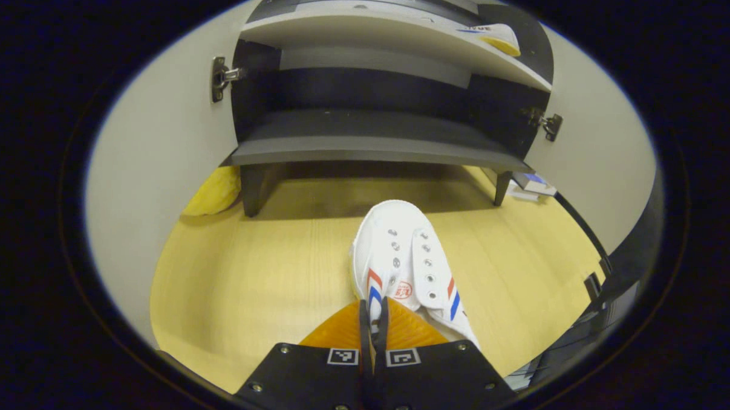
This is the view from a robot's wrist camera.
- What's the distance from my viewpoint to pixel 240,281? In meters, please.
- The distance between the lens and pixel 240,281 is 0.188 m.
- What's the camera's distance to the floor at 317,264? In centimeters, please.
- In camera coordinates, the floor at 317,264 has a depth of 22.5 cm.
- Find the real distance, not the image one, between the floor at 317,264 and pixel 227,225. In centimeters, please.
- As the crow flies, the floor at 317,264 to pixel 227,225 is 16.7 cm.
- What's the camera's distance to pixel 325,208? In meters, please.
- Pixel 325,208 appears at a camera distance of 0.304 m.
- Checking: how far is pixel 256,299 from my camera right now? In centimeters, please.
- The estimated depth of pixel 256,299 from the camera is 17.4 cm.
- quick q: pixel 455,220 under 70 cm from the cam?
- yep
